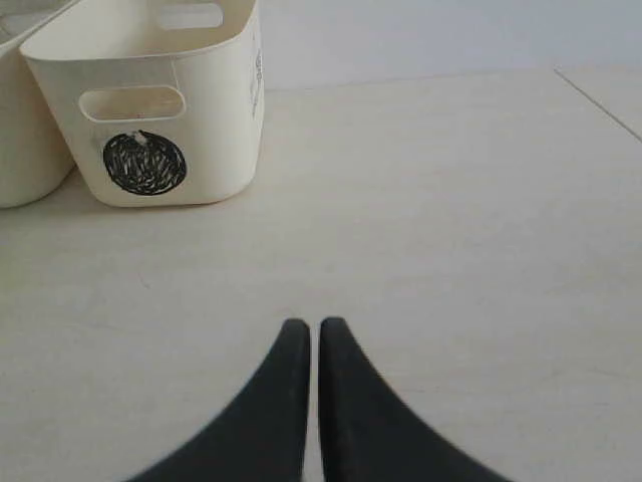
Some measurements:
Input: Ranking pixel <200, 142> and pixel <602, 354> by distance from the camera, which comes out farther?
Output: pixel <200, 142>
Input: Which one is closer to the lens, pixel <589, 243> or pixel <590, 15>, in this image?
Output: pixel <589, 243>
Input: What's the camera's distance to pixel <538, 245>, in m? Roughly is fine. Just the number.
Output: 0.39
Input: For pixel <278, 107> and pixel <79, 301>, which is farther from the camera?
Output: pixel <278, 107>
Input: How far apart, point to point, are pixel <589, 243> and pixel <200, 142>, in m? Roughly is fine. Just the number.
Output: 0.32
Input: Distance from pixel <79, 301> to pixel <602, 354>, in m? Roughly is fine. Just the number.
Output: 0.36
